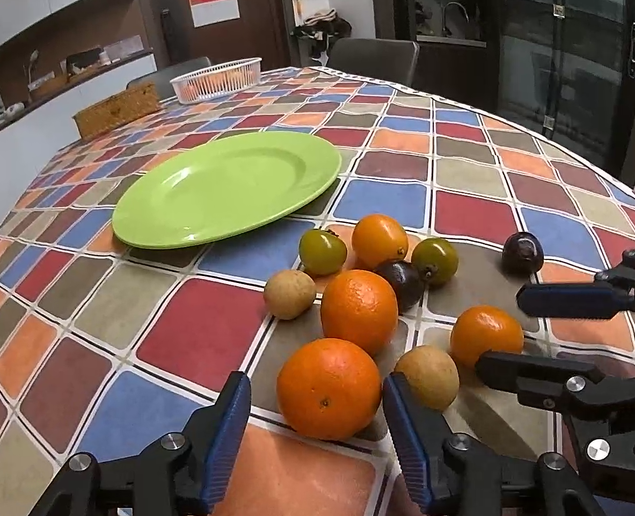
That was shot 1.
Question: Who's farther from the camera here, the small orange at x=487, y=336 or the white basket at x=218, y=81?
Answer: Probably the white basket.

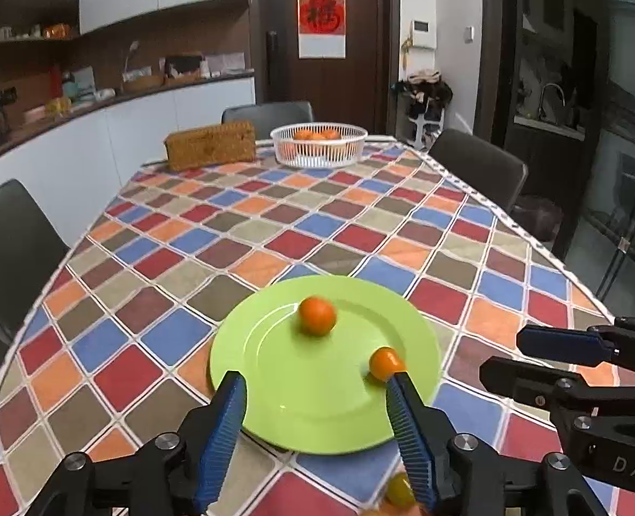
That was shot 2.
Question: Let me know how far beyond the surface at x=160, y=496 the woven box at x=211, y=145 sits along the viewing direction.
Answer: That's about 79.7 cm.

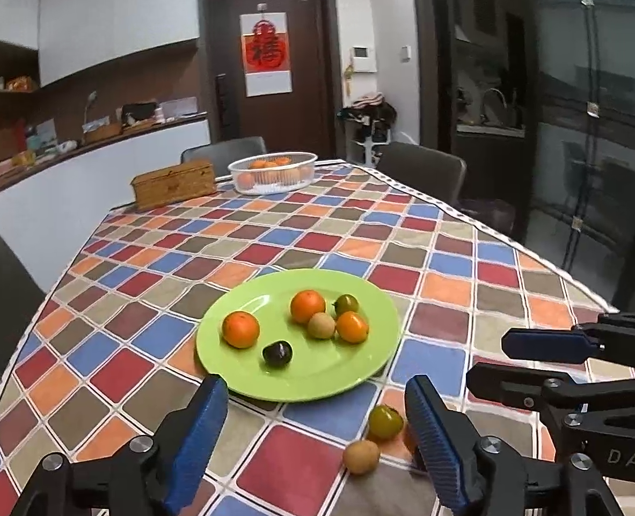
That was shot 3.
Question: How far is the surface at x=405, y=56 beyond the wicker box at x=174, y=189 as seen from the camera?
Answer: Around 91.8 cm, I think.

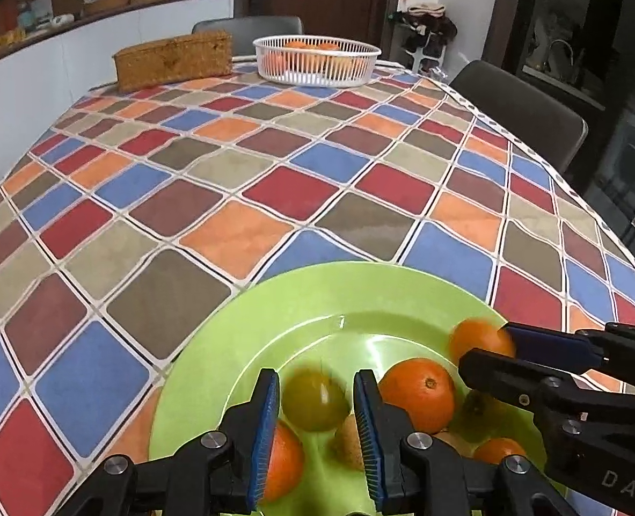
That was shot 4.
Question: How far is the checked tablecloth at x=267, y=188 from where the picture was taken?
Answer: I'd say 29.7 cm.

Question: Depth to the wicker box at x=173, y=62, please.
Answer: 55.4 cm or so.

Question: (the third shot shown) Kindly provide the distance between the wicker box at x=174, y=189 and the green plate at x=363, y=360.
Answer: That's roughly 82.1 cm.

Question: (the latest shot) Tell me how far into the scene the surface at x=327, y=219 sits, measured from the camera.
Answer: 27.0 cm.

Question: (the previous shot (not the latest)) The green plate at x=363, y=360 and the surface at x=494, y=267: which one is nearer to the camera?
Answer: The closer one is the green plate at x=363, y=360.

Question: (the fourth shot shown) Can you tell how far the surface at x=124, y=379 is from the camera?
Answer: The surface at x=124, y=379 sits about 15.7 cm away.

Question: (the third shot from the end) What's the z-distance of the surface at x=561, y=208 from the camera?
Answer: That's 202.3 cm.

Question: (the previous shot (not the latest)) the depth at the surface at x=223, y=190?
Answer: 98.1 cm or so.

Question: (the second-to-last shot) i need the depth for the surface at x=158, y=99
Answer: Close to 181.2 cm.

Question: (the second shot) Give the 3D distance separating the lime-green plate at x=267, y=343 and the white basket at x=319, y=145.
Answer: Close to 57.8 cm.

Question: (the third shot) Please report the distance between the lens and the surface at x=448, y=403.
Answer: The camera is 25.8 cm from the surface at x=448, y=403.

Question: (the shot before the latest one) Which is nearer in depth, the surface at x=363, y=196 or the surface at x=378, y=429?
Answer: Closer: the surface at x=378, y=429

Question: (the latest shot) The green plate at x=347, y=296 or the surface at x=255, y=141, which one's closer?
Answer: The green plate at x=347, y=296 is closer.

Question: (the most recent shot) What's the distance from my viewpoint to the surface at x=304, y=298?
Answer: The depth is 18.8 cm.

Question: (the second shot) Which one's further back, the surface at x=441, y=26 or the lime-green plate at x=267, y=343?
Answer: The surface at x=441, y=26 lies farther out.

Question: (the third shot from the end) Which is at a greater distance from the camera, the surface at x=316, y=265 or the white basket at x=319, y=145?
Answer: Looks like the white basket at x=319, y=145.

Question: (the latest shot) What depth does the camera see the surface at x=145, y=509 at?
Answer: 5.7 cm from the camera.

